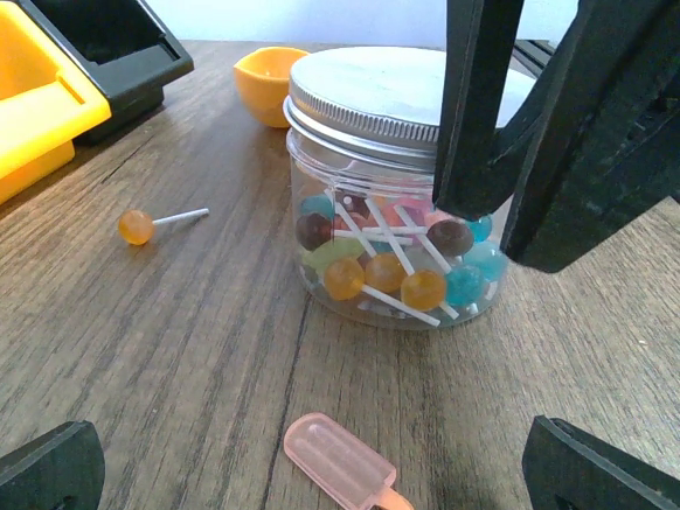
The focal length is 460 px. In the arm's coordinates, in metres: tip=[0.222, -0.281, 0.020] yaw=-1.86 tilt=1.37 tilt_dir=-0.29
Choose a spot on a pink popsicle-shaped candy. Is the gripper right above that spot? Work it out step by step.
Pink popsicle-shaped candy: at (335, 460)
Spot straight below the gripper: (311, 492)
Gap right in the image ≈ 0.005 m
Gap up in the image ≈ 0.007 m
Image right, in the arm's axes = (cos(yaw), sin(yaw)) = (cos(-1.86), sin(-1.86)) = (-0.285, -0.958)
Image up, in the arm's axes = (-sin(yaw), cos(yaw)) = (0.958, -0.285)
Move = gap right * image right + gap up * image up = 0.005 * (-0.285, -0.958) + 0.007 * (0.958, -0.285) = (0.005, -0.007) m
Target = tip + move = (0.222, -0.281) + (0.005, -0.007) = (0.227, -0.288) m
Distance to move = sqrt(0.005^2 + (-0.007)^2) = 0.009 m
Lined up (within 0.02 m)? 0.009 < 0.02, so yes
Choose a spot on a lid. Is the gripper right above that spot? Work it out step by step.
Lid: at (367, 102)
Spot straight below the gripper: (311, 492)
Gap right in the image ≈ 0.012 m
Gap up in the image ≈ 0.068 m
Image right, in the arm's axes = (cos(yaw), sin(yaw)) = (cos(-1.86), sin(-1.86)) = (-0.285, -0.958)
Image up, in the arm's axes = (-sin(yaw), cos(yaw)) = (0.958, -0.285)
Move = gap right * image right + gap up * image up = 0.012 * (-0.285, -0.958) + 0.068 * (0.958, -0.285) = (0.062, -0.031) m
Target = tip + move = (0.222, -0.281) + (0.062, -0.031) = (0.284, -0.312) m
Distance to move = sqrt(0.062^2 + (-0.031)^2) = 0.069 m
Lined up (within 0.02 m)? 0.069 >= 0.02, so no
